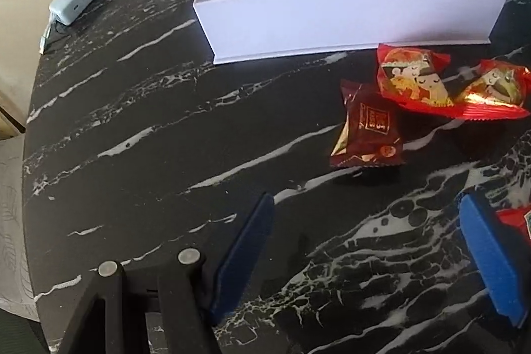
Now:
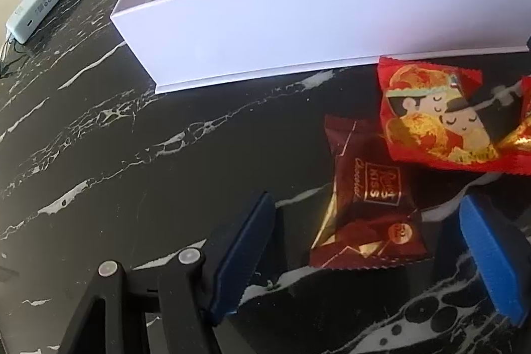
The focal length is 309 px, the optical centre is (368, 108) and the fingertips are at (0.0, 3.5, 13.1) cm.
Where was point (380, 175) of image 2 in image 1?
[376, 114]
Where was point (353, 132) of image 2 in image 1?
[359, 90]
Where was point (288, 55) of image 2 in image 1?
[315, 41]
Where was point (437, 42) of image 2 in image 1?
[421, 35]
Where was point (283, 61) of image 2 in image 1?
[310, 44]
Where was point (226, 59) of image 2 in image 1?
[271, 41]
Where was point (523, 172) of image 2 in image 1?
[471, 118]
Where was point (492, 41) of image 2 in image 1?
[460, 36]
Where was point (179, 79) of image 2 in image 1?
[234, 54]
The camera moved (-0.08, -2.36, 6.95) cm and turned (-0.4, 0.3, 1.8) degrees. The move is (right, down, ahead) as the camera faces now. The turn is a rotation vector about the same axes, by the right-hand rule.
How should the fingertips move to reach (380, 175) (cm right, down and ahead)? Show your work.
Match in image 1: (376, 114)
Lens distortion: small
Corrected for the turn = (376, 114) rotated by (0.4, -0.3, -1.8) degrees = (375, 112)
Shift in y = 112 - 175 = -63 px
Pixels from centre = 112 - 108 = 4 px
Depth = (focal length * move down - pixels from centre * move ahead) / shift = (309 * (-2.36) - 4 * 6.95) / (-63) = (-729.24 - 27.8) / (-63) = -757.04 / (-63) = 12.0 cm
Right of the camera = (x - centre x) * depth / focal length = (380 - 368) * 12.0 / 309 = 0.5 cm
Down from the camera = (y - centre y) * depth / focal length = (175 - 108) * 12.0 / 309 = 2.6 cm
Offset = (right, down, depth) - fingertips = (0.5, 2.6, 12.0) - (0.0, 3.5, 13.1) = (0.5, -0.9, -1.1) cm
Between the fingers? maybe
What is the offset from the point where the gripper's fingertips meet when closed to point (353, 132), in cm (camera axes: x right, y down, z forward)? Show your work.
Match in image 1: (359, 90)
Lens distortion: small
Corrected for the turn = (359, 90) rotated by (0.4, -0.3, -1.8) degrees = (357, 88)
Shift in y = 88 - 132 = -44 px
Pixels from centre = 88 - 108 = -20 px
Depth = (focal length * move down - pixels from centre * move ahead) / shift = (309 * (-2.36) - (-20) * 6.95) / (-44) = (-729.24 - (-139)) / (-44) = -590.24 / (-44) = 13.4 cm
Right of the camera = (x - centre x) * depth / focal length = (353 - 368) * 13.4 / 309 = -0.7 cm
Down from the camera = (y - centre y) * depth / focal length = (132 - 108) * 13.4 / 309 = 1.0 cm
Offset = (right, down, depth) - fingertips = (-0.7, 1.0, 13.4) - (0.0, 3.5, 13.1) = (-0.7, -2.5, 0.3) cm
Between the fingers? no
